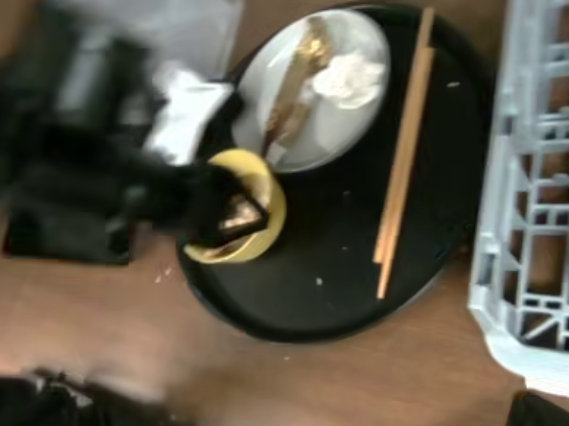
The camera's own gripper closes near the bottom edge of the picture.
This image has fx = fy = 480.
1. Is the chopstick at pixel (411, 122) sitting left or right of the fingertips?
right
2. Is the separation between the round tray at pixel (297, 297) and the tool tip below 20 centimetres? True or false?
false
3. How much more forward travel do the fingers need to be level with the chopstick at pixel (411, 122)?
36.6 centimetres
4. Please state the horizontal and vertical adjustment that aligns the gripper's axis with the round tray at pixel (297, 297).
right: 0.7 centimetres and down: 17.1 centimetres
